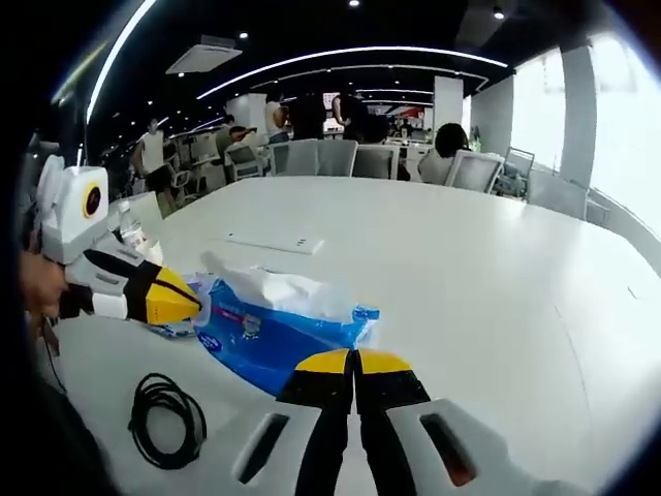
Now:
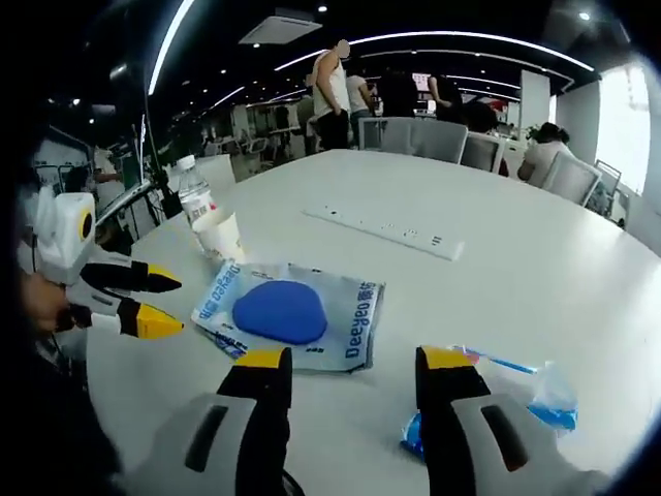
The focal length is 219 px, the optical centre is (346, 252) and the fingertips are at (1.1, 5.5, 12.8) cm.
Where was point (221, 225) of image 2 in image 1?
[151, 249]
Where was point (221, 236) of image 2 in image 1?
[151, 256]
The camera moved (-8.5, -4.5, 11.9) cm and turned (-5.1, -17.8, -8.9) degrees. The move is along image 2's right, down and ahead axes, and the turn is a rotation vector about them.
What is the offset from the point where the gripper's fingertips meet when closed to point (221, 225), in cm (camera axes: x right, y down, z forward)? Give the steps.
In image 1: (151, 249)
Lens distortion: too large to triangulate
Depth ≈ 25.5 cm
Right of the camera ≈ -16.7 cm
Down from the camera ≈ -3.6 cm
From the fingertips = (right, down, depth) - fingertips = (-16.7, -3.6, 25.5) - (1.1, 5.5, 12.8) = (-17.8, -9.1, 12.7) cm
Between the fingers? no
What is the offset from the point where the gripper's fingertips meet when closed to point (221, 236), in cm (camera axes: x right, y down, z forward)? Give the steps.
In image 1: (151, 256)
Lens distortion: too large to triangulate
Depth ≈ 26.1 cm
Right of the camera ≈ -17.0 cm
Down from the camera ≈ -2.3 cm
From the fingertips = (right, down, depth) - fingertips = (-17.0, -2.3, 26.1) - (1.1, 5.5, 12.8) = (-18.1, -7.8, 13.3) cm
Between the fingers? no
